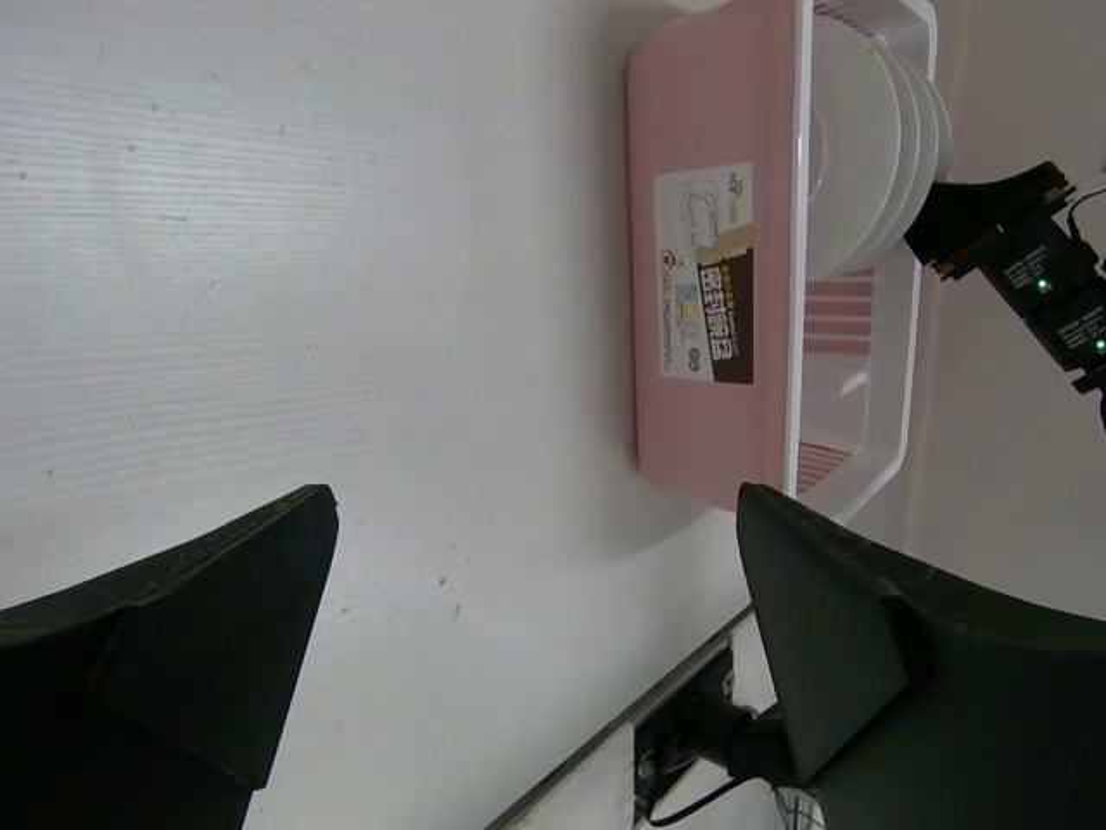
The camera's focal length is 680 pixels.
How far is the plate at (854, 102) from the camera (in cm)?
41.7
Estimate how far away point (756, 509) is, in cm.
13.7
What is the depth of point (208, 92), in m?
0.289
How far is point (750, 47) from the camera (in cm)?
42.4
